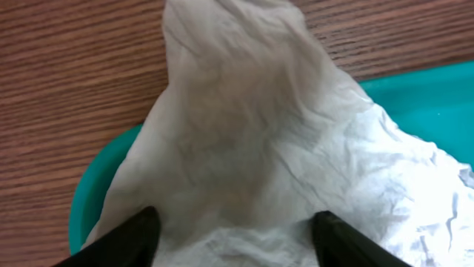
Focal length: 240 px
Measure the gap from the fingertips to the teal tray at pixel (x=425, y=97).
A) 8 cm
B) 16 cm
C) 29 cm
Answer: A) 8 cm
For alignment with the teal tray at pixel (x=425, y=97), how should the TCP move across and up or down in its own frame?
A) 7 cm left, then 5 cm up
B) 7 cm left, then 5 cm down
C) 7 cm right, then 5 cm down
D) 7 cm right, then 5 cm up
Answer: D) 7 cm right, then 5 cm up
